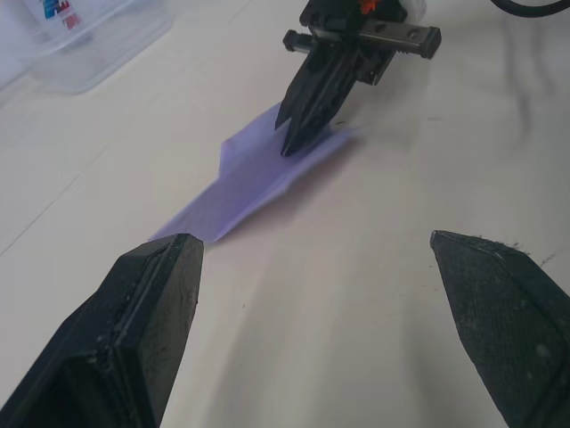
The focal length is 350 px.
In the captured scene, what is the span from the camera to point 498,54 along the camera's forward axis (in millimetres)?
246

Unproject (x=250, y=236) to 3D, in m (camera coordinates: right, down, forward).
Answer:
(-0.020, 0.014, 0.208)

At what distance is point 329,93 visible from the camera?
20.8 centimetres

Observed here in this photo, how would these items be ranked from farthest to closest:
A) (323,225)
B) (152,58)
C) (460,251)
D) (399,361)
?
(152,58) > (323,225) > (399,361) > (460,251)

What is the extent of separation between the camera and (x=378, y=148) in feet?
0.727

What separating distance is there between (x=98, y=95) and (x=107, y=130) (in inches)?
4.20

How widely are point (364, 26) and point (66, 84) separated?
41.5 cm

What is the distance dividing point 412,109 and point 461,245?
0.573 feet

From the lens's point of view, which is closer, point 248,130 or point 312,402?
point 312,402

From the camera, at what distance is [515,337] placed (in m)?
0.067

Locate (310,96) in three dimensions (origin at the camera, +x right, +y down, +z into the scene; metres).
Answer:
(0.015, -0.070, 0.210)

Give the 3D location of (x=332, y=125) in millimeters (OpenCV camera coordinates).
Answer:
(33, -62, 248)

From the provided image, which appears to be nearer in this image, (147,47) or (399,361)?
(399,361)

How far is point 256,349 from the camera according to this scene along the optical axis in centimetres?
16.3

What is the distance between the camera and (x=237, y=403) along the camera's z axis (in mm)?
149

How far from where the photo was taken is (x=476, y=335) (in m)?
0.080

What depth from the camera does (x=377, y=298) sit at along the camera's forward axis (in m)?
0.161

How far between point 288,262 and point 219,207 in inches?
2.23

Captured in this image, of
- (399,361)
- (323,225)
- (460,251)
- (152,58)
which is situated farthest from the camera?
(152,58)

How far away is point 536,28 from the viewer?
0.820ft

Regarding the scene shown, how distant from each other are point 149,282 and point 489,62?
272 millimetres

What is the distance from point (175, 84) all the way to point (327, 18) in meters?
0.230

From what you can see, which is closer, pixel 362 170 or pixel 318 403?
pixel 318 403
